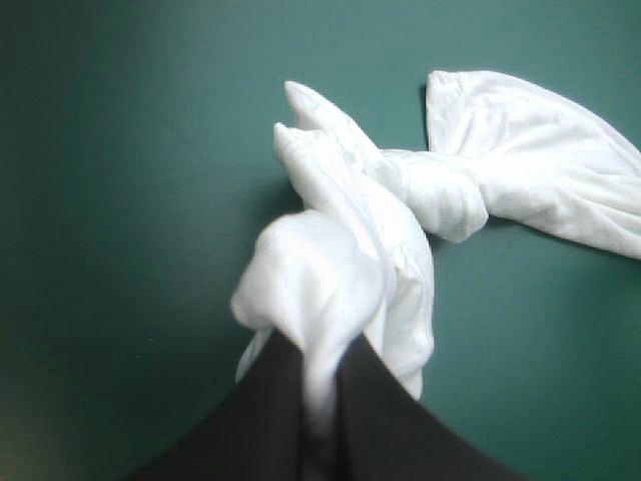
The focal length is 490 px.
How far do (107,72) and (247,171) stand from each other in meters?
0.13

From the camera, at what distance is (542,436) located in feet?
1.24

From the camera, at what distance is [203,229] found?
14.36 inches

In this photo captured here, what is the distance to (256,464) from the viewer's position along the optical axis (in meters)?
0.06

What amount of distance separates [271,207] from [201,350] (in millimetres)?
114

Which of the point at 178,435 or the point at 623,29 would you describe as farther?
the point at 623,29

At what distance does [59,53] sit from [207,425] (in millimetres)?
382

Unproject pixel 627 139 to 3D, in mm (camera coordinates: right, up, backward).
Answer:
(285, 70, -459)

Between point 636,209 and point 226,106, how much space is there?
13.86 inches

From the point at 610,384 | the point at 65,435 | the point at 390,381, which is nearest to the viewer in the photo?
the point at 390,381

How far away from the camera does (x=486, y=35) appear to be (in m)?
0.46

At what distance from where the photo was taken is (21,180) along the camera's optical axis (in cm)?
34.9

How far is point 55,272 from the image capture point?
339 millimetres

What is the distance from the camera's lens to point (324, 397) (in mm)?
95

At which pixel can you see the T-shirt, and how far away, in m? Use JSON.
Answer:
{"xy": [520, 161], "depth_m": 0.417}

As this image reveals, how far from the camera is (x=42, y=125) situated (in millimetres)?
360

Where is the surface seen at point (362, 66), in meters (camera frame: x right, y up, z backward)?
(0.039, 0.128, -0.424)

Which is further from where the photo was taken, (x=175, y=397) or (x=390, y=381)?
(x=175, y=397)
